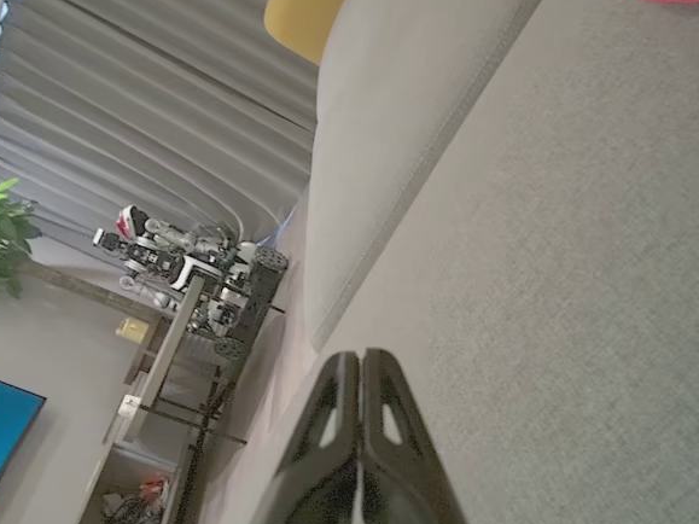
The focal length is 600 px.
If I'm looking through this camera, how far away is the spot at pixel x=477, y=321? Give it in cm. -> 30.5 centimeters
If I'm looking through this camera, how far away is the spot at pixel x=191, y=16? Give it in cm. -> 357.5 centimeters
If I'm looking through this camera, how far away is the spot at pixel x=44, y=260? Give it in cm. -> 376.0 centimeters
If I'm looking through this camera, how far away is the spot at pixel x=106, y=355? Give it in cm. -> 347.0 centimeters
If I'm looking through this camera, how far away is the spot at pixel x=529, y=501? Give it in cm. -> 22.5 centimeters
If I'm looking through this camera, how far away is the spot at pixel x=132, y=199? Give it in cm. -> 411.8 centimeters
